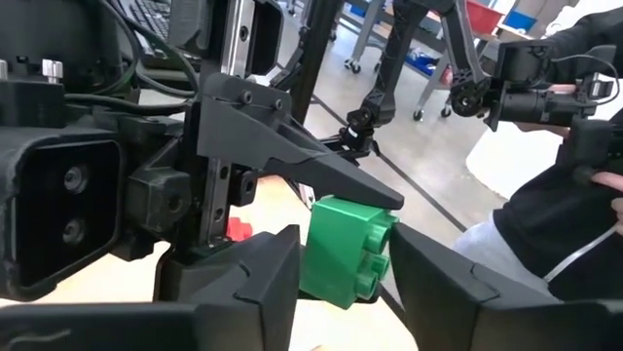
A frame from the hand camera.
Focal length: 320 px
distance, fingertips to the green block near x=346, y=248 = 0.3 in
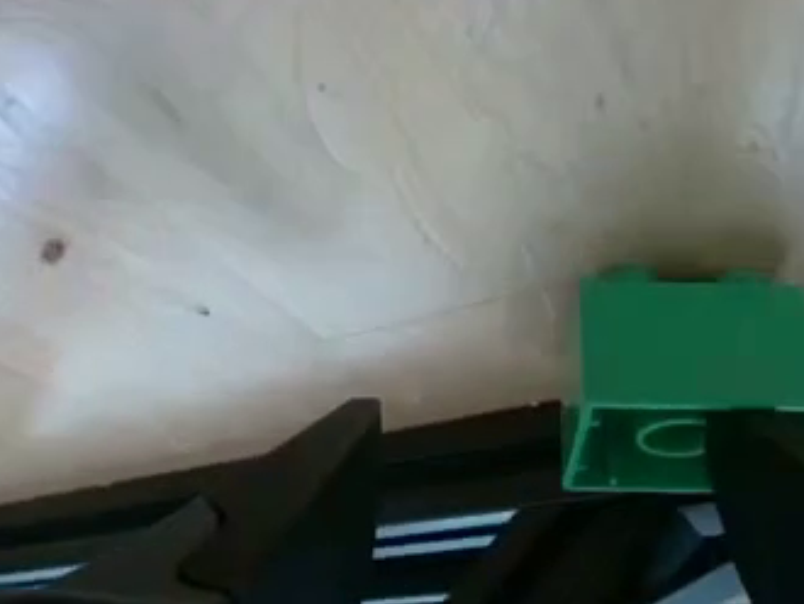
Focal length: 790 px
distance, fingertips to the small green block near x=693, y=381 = 0.8 in
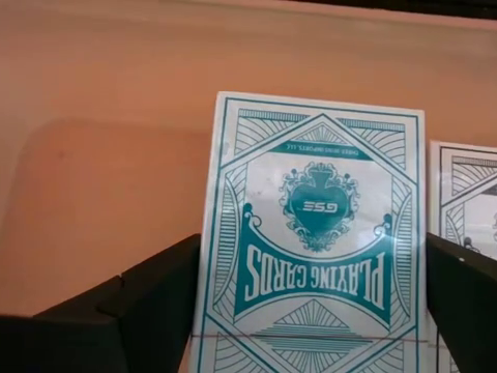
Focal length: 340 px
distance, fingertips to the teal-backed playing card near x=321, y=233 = 0.7 in
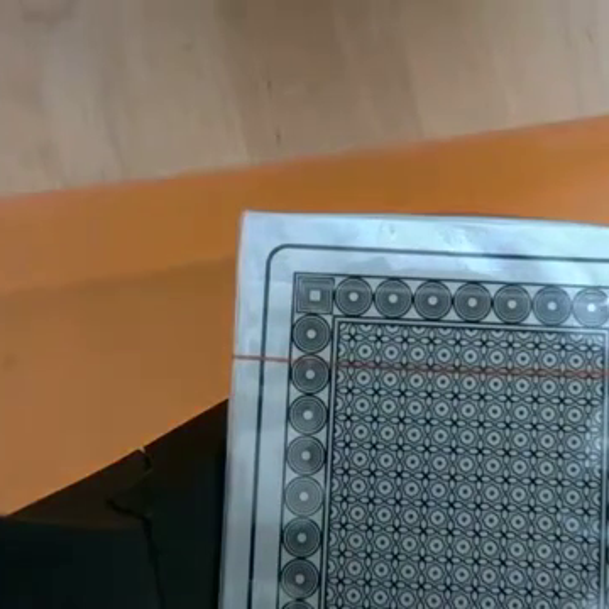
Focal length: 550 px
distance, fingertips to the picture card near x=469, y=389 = 1.4 in
